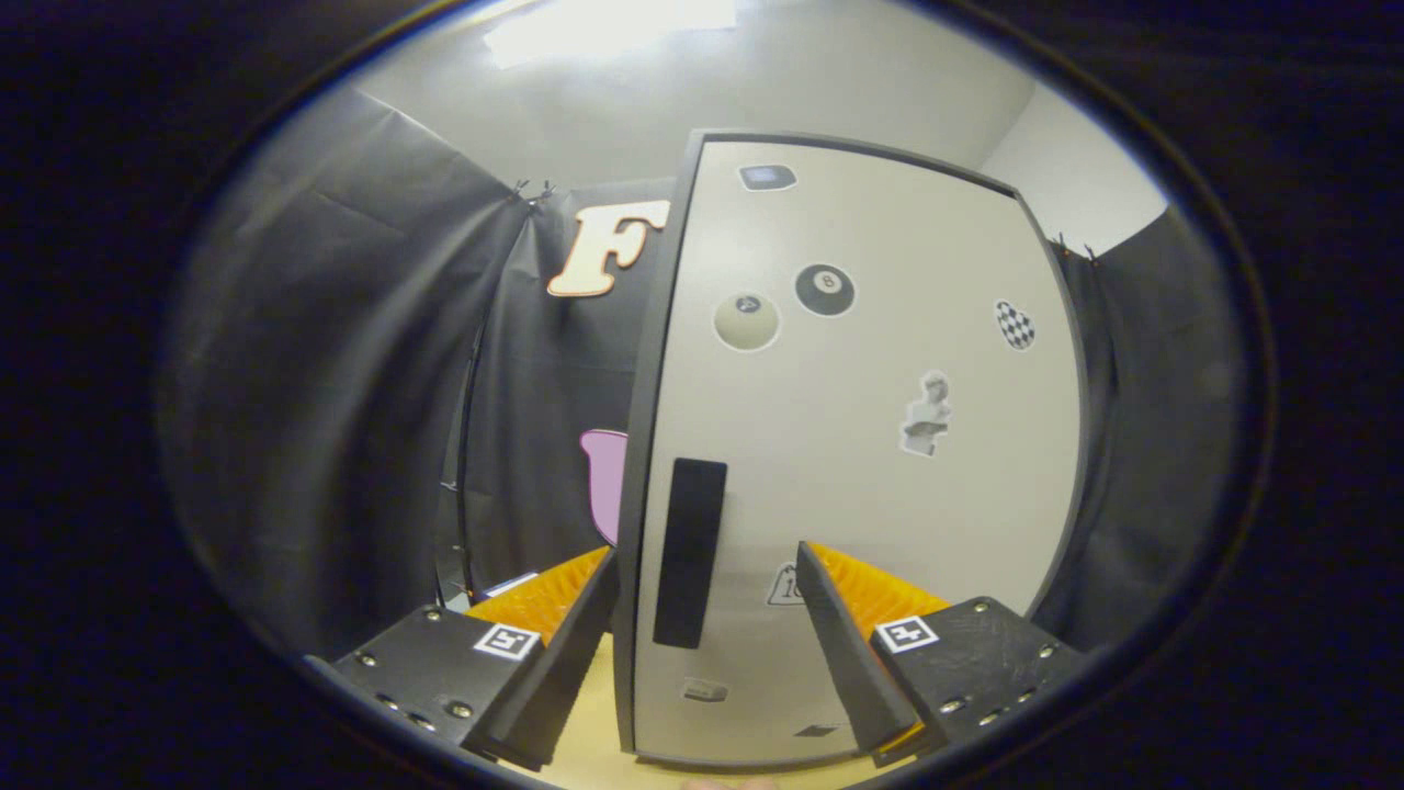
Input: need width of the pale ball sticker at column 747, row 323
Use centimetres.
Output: 4.1 centimetres
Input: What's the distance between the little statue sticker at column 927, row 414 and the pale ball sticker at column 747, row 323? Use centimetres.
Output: 13.3 centimetres
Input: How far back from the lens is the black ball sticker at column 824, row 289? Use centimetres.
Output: 21.6 centimetres
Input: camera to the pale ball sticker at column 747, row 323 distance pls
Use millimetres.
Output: 219 millimetres
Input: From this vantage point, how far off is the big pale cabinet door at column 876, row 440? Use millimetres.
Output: 201 millimetres
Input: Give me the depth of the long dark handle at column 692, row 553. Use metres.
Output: 0.179 metres
